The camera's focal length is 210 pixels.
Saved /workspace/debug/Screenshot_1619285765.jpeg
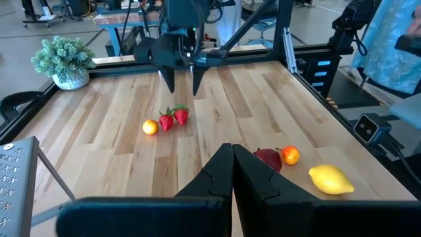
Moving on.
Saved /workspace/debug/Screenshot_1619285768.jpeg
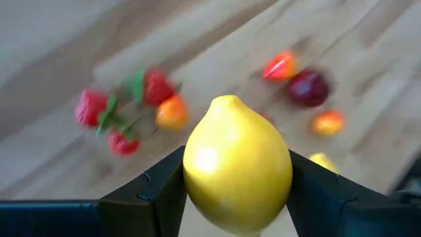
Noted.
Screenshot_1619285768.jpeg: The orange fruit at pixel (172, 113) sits 10 cm from the gripper's fingertips.
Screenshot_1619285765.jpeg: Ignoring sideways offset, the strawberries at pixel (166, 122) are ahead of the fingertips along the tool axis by 34 cm.
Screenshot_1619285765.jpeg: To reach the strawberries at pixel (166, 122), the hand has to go left.
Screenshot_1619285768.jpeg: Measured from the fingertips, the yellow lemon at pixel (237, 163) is 4 cm away.
